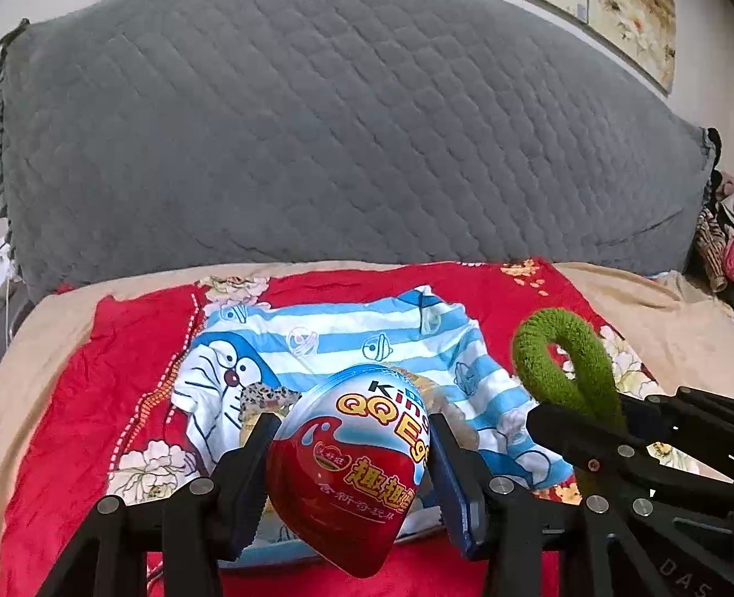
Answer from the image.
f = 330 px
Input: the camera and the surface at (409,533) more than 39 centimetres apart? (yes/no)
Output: No.
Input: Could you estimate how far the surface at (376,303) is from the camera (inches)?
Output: About 15.1 inches.
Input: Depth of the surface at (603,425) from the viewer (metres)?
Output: About 0.095 metres.
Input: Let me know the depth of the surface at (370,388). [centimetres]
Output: About 10.1 centimetres.
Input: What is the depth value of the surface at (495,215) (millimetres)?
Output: About 622 millimetres.
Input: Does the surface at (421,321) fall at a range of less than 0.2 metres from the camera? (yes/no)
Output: No.
